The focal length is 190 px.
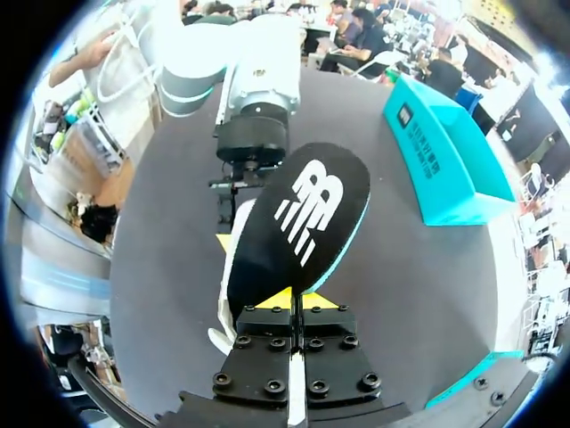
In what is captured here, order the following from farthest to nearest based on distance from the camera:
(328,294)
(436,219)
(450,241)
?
(450,241), (436,219), (328,294)

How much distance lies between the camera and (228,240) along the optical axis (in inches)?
8.56

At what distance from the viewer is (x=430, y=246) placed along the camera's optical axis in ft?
1.008

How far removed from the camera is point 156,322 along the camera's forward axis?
21.0 centimetres

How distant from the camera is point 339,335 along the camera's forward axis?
0.070 meters

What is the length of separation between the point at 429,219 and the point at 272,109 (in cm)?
33.9

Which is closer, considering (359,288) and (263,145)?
(263,145)

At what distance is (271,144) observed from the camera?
146 millimetres

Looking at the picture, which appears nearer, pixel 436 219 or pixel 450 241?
pixel 436 219

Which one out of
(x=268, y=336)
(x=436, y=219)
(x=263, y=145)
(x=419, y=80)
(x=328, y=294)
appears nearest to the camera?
(x=268, y=336)

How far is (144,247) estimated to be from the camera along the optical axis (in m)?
0.255

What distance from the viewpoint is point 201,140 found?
1.153 feet

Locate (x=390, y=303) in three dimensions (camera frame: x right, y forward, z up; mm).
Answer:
(154, 262, -140)

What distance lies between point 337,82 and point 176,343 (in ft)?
2.604

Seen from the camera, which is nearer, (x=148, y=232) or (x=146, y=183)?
(x=148, y=232)

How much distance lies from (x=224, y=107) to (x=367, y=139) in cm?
32.7

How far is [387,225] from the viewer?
314 mm

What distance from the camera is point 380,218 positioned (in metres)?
0.318

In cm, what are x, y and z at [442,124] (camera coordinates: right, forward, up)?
(51.0, 45.0, 33.5)

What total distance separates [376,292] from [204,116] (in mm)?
540

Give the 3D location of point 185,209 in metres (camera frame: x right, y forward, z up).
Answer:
(-0.198, 0.290, 0.018)

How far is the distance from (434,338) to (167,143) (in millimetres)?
719

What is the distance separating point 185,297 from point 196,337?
6.6 centimetres
